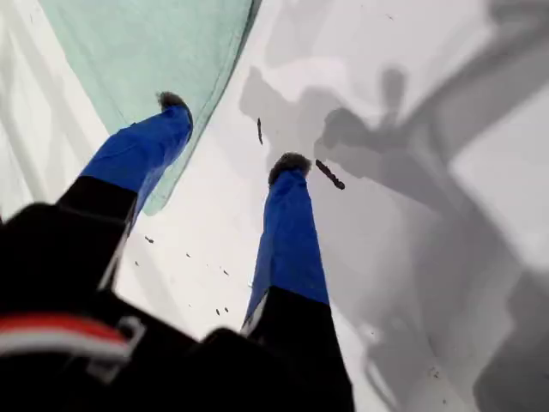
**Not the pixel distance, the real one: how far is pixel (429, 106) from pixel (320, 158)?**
Approx. 4.8cm.

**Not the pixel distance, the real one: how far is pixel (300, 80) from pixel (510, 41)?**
Approx. 6.9cm.

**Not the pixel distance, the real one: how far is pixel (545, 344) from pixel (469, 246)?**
Approx. 3.7cm.

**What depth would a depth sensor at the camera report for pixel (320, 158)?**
Approx. 16.3cm.

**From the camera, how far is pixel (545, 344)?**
Approx. 13.1cm.

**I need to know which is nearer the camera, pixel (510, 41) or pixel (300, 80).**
Pixel (510, 41).

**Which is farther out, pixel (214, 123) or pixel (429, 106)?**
Pixel (214, 123).

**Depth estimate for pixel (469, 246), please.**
Approx. 13.5cm.

